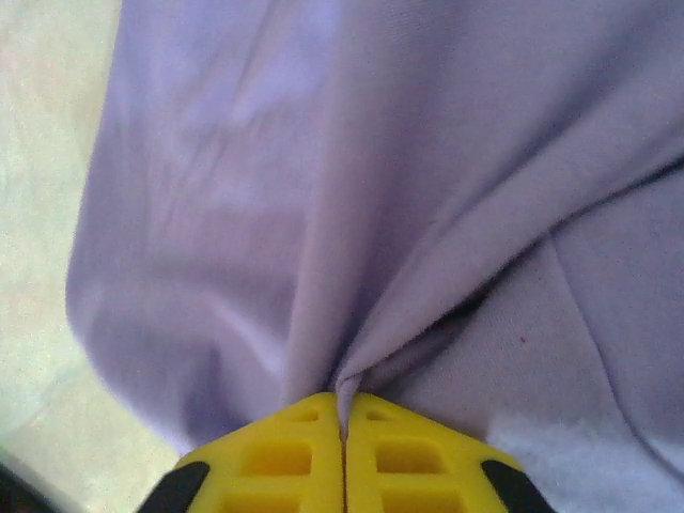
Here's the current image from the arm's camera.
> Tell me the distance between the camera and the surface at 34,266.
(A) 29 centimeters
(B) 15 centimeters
(A) 29 centimeters
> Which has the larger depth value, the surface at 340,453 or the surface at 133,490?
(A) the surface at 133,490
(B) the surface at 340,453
(A) the surface at 133,490
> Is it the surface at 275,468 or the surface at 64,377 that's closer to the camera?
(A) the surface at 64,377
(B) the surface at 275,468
(B) the surface at 275,468
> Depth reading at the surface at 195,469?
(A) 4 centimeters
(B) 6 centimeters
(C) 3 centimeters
(B) 6 centimeters
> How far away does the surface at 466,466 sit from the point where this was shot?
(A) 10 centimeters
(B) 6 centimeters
(B) 6 centimeters
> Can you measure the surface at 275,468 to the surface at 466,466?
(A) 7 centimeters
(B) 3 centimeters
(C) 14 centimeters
(B) 3 centimeters
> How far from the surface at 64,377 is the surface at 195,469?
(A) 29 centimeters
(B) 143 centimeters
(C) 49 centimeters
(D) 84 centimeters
(A) 29 centimeters
